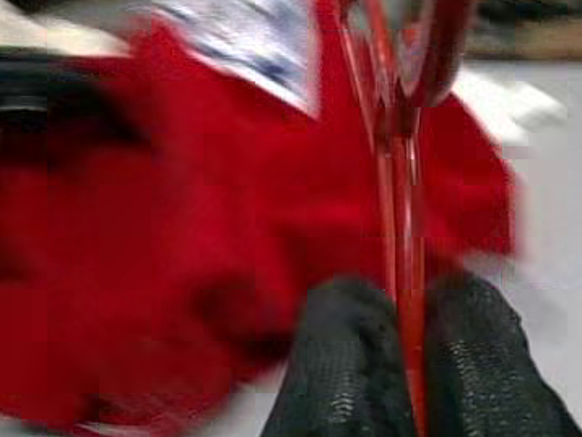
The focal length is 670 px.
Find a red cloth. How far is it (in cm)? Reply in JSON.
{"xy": [187, 275], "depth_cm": 24.0}
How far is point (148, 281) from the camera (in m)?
0.26
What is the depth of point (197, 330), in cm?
25.7
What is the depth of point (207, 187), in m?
0.27
